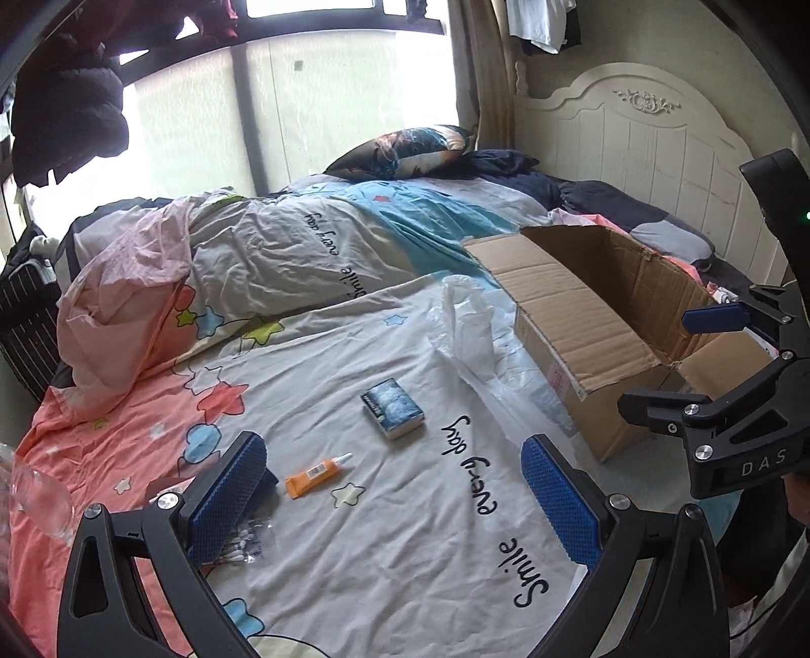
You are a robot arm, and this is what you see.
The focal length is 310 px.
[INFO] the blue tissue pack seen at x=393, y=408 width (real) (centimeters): 4
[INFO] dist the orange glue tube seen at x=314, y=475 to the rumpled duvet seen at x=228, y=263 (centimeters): 39
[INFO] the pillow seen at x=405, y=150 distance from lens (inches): 28
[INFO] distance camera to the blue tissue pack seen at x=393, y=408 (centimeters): 33
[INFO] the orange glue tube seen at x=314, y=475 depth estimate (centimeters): 28
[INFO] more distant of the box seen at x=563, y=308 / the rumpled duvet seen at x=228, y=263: rumpled duvet
